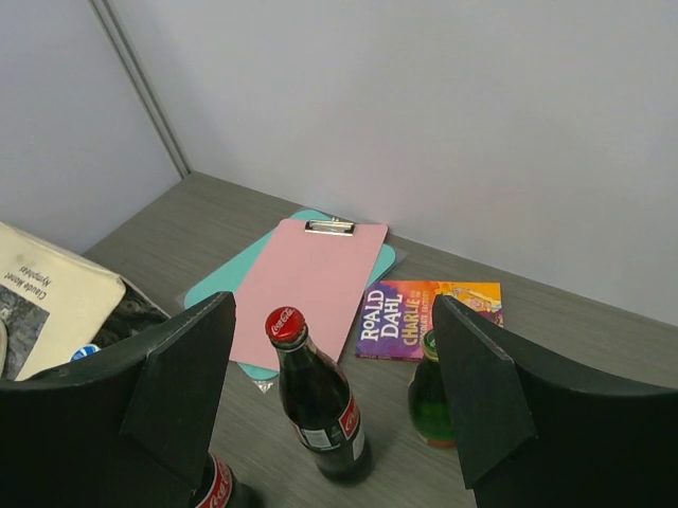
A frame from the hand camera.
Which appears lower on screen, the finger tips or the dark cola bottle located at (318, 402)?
The dark cola bottle located at (318, 402)
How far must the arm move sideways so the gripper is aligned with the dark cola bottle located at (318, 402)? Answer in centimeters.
Left 1.5 centimeters
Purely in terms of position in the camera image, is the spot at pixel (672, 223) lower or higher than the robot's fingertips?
Higher
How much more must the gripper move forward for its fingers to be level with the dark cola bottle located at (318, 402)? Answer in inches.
About 1.5 inches
